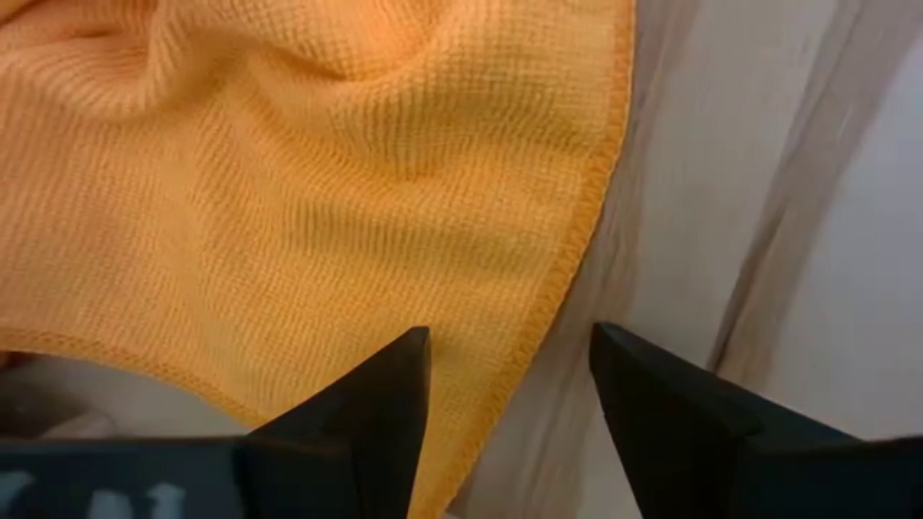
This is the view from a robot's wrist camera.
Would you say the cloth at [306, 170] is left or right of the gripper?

My answer: left.

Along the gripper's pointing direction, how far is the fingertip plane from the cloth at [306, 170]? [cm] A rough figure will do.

Something like 2 cm.

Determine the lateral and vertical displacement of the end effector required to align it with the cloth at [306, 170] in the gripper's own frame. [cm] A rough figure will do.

It's 5 cm left and 4 cm up.

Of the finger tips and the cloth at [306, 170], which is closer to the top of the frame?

The cloth at [306, 170] is closer to the top edge than the finger tips.

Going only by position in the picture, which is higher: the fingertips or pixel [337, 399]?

In the picture, the fingertips appear higher than pixel [337, 399].

